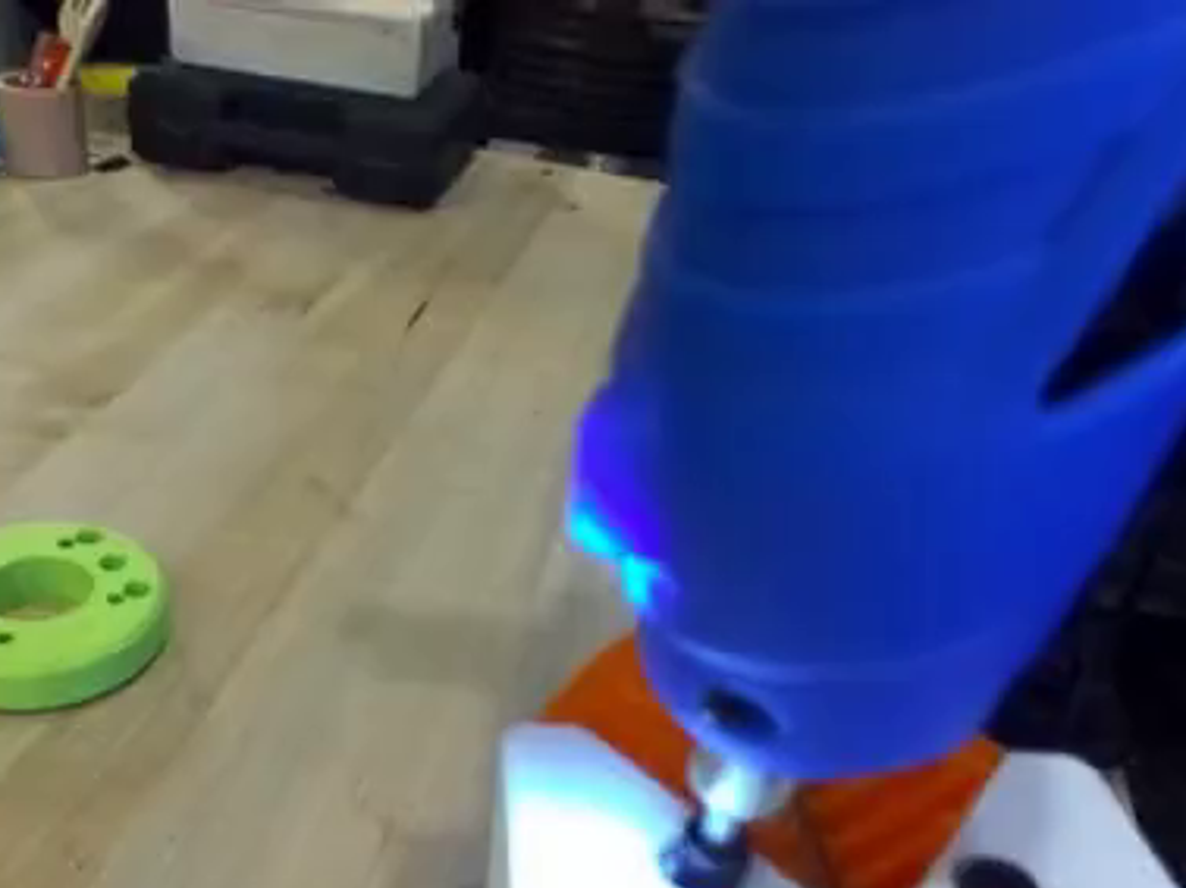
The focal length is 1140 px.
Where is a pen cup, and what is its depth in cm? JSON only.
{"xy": [42, 130], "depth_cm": 78.0}
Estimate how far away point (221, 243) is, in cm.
73.6
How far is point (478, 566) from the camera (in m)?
0.476
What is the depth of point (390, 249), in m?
0.753
